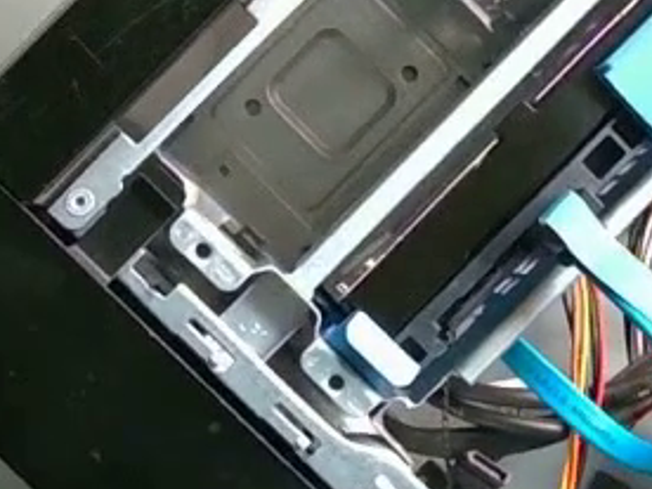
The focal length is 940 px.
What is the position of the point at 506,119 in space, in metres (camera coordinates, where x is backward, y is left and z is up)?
(-0.187, -0.036, 0.025)

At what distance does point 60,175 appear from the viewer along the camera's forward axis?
0.163m

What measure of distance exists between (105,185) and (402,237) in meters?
0.059

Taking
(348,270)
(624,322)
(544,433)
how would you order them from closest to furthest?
(348,270) → (544,433) → (624,322)

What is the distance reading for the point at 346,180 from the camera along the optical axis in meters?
0.332

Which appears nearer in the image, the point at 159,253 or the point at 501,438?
the point at 159,253

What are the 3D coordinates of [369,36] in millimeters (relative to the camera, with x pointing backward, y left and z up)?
(-336, -16, 74)

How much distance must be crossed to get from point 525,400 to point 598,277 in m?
0.100

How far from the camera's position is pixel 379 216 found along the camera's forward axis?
186 millimetres

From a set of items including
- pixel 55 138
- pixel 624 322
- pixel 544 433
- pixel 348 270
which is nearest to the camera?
pixel 55 138

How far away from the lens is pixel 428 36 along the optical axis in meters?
0.336

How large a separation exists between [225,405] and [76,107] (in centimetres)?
5.8

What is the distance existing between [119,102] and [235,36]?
24 millimetres

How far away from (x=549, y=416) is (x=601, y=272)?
10.4 cm

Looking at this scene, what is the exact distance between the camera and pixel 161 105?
0.167 metres

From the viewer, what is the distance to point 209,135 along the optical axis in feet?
1.088

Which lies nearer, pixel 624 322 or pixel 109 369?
pixel 109 369

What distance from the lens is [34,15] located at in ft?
1.094

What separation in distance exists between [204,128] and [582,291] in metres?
0.142

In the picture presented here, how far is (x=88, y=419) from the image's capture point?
6.43 inches

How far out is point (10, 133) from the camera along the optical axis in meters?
0.161

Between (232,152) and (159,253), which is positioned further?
(232,152)

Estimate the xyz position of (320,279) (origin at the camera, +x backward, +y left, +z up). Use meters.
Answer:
(-0.185, 0.001, -0.007)
